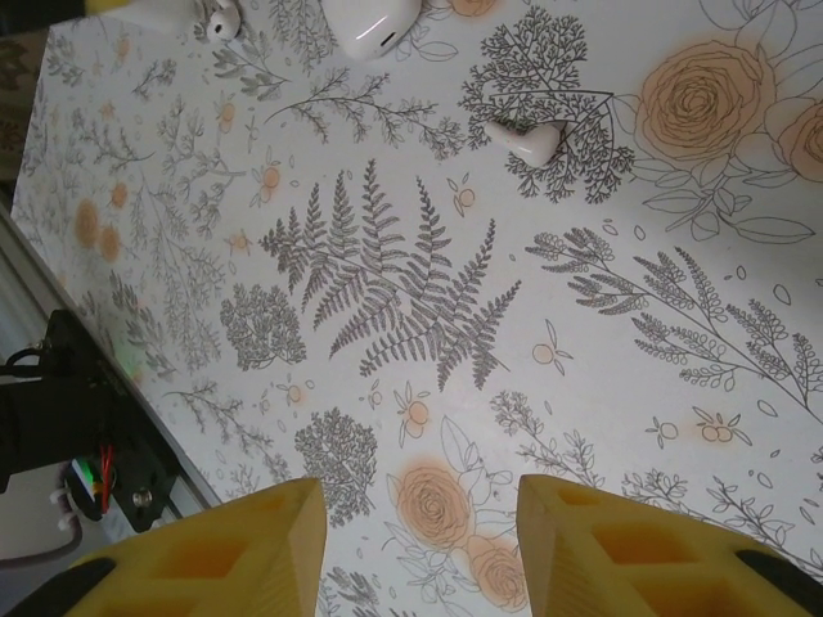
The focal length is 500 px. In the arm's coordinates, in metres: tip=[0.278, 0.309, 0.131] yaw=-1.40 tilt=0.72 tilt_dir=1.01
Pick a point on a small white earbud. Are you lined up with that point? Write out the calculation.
Small white earbud: at (535, 147)
Going straight down, the gripper lands at: (587, 402)
Error right in the image ≈ -0.014 m
Error up in the image ≈ 0.097 m
Image right, in the arm's axes = (cos(yaw), sin(yaw)) = (cos(-1.40), sin(-1.40)) = (0.170, -0.985)
Image up, in the arm's axes = (-sin(yaw), cos(yaw)) = (0.985, 0.170)
Move = error right × image right + error up × image up = -0.014 × (0.170, -0.985) + 0.097 × (0.985, 0.170) = (0.093, 0.030) m
Target = tip + move = (0.278, 0.309) + (0.093, 0.030) = (0.371, 0.339) m
Length of the move = √(0.093² + 0.030²) = 0.098 m
Lined up (within 0.02 m)? 0.098 ≥ 0.02, so no
